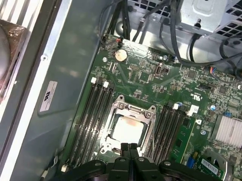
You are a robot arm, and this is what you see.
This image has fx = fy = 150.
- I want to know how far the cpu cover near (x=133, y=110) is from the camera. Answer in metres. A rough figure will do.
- 0.24 metres
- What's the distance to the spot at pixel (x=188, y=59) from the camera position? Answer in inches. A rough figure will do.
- 10 inches
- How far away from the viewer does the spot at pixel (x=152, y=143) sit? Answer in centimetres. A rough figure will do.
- 25 centimetres
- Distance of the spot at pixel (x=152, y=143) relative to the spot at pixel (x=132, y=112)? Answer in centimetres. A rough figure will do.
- 6 centimetres
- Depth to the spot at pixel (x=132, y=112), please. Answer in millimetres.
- 244 millimetres
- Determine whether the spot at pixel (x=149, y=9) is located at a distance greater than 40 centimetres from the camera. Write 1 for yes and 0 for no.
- 0
